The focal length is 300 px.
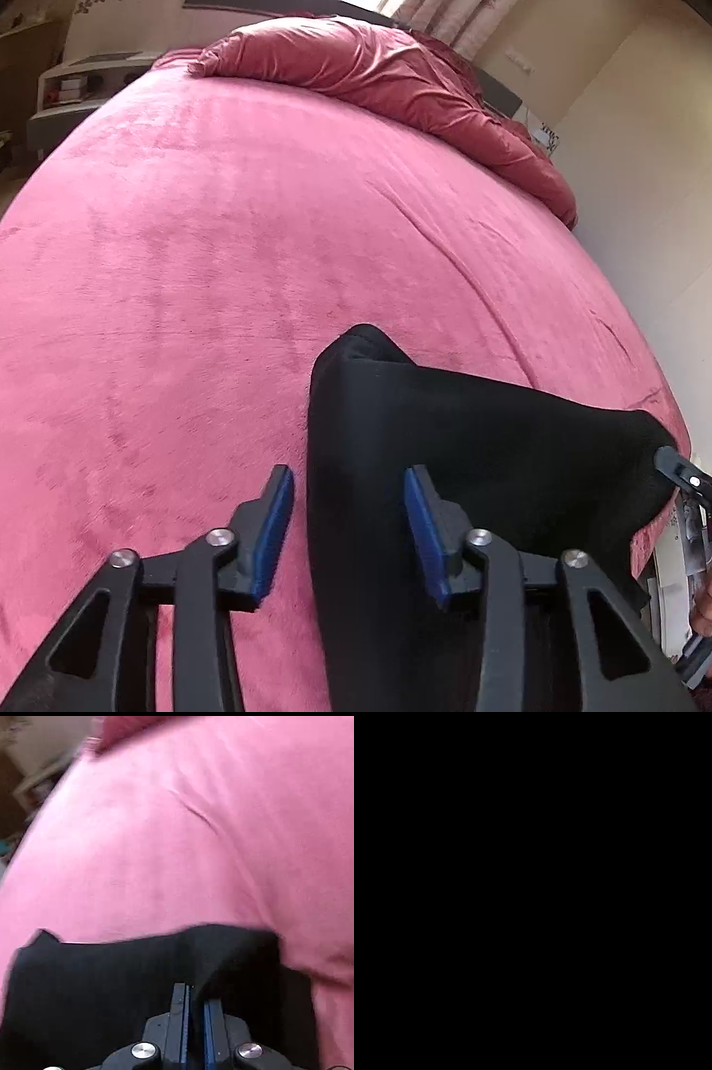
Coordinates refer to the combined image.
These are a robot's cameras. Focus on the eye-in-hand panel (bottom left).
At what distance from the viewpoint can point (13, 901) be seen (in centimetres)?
52.0

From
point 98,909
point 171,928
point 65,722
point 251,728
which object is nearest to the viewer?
point 171,928

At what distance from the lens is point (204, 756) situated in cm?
57.3

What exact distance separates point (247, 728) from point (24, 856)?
609 millimetres

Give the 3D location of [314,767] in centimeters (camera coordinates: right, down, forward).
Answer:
(20.8, -19.8, 39.3)

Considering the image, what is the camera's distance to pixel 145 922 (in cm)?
32.1

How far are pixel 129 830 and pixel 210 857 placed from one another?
184 millimetres

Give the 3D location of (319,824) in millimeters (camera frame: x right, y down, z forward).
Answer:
(165, -83, 311)

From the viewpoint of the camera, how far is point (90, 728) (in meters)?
1.61

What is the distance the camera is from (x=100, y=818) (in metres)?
0.57

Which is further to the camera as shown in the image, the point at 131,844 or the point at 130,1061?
the point at 131,844

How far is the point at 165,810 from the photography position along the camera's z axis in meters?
0.47

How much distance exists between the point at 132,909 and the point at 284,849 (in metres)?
0.19

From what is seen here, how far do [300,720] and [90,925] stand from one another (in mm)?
604

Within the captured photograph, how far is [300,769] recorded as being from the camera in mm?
403

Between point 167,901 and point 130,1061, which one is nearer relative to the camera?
point 130,1061

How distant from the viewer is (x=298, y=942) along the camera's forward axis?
0.23m
